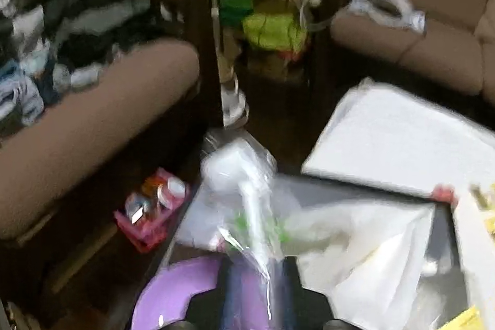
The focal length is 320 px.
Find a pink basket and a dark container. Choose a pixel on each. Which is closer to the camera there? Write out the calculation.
Pink basket: pixel (150, 211), depth: about 86.5 cm
Dark container: pixel (441, 226), depth: about 30.3 cm
Comparison: 30.3 < 86.5
Answer: dark container
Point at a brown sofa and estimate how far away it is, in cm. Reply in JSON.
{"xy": [77, 143], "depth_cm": 60.8}
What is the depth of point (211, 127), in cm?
107.6
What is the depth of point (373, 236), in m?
0.23
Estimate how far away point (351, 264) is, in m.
0.22
